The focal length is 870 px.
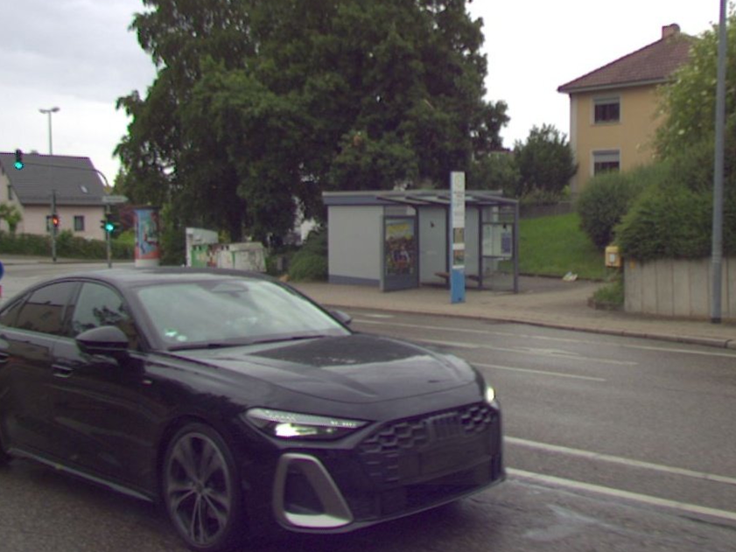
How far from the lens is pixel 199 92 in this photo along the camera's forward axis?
47.6 m

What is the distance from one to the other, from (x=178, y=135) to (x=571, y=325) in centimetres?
3202

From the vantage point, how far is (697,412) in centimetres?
867

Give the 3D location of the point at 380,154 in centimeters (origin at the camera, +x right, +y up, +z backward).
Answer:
(55, 477, -3517)

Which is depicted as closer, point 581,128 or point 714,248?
point 714,248

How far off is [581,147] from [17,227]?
52.4m

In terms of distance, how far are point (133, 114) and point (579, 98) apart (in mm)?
24287

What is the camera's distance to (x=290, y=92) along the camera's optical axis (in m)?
44.2

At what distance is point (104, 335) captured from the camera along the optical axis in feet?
24.6

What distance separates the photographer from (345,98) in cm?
3646

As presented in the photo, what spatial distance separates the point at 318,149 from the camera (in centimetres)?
3707

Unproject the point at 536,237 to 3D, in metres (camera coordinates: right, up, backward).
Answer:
(7.36, 1.64, -37.27)

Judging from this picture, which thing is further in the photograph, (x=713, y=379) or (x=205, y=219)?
(x=205, y=219)

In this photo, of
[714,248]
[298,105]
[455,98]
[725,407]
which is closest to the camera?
[725,407]

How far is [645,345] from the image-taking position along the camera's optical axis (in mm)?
15524

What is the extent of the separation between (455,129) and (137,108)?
2085 centimetres

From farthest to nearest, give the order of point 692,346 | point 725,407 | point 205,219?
point 205,219
point 692,346
point 725,407

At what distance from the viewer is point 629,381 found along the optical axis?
11.1 metres

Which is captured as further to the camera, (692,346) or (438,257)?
(438,257)

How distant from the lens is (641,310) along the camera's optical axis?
1872 centimetres

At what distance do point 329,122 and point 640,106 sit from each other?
1736 centimetres

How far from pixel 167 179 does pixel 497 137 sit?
68.2 feet

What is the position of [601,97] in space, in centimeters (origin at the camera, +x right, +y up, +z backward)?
(1251, 927, -4562)
